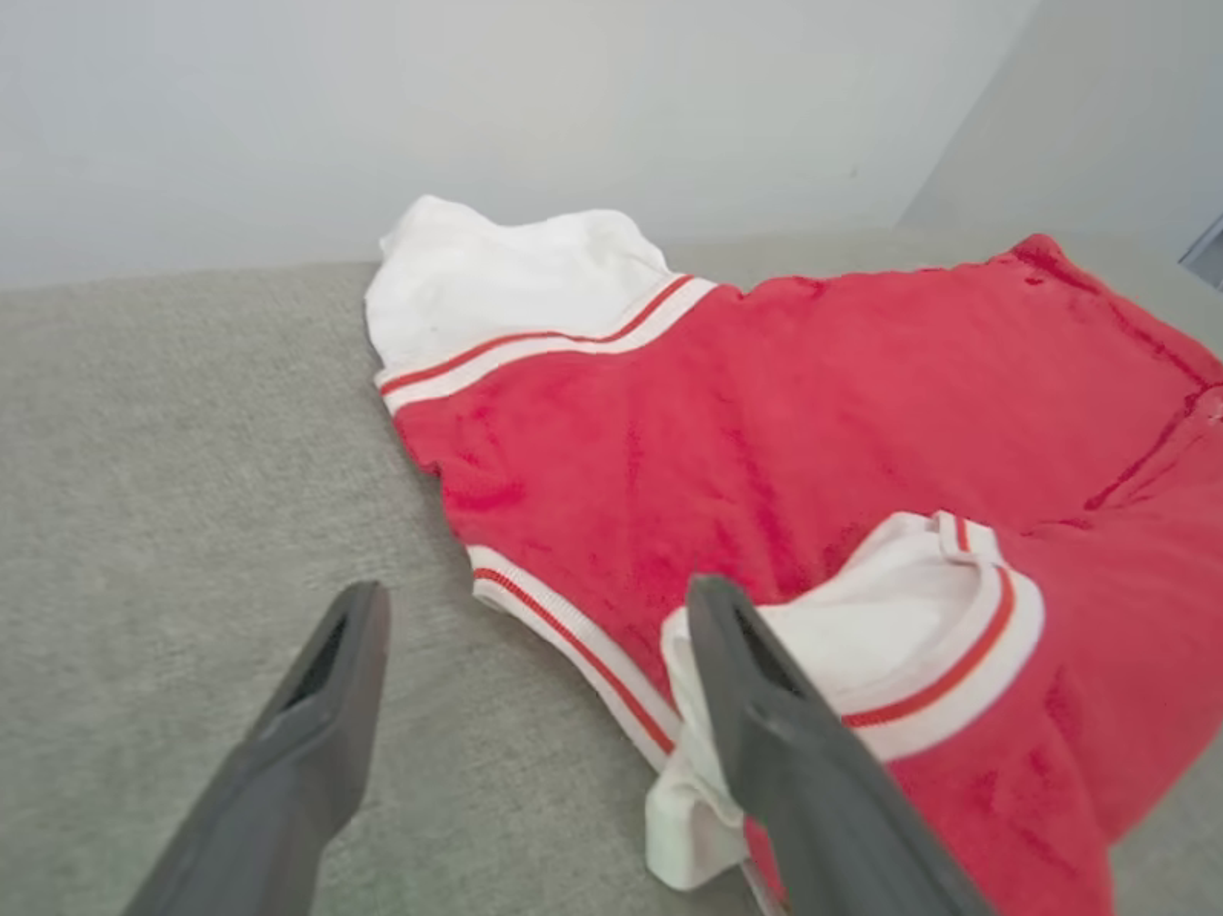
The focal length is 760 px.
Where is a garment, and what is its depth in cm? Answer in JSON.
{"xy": [825, 414], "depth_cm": 30.7}
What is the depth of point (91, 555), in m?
0.213
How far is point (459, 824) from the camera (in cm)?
17.8
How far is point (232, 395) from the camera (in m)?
0.265
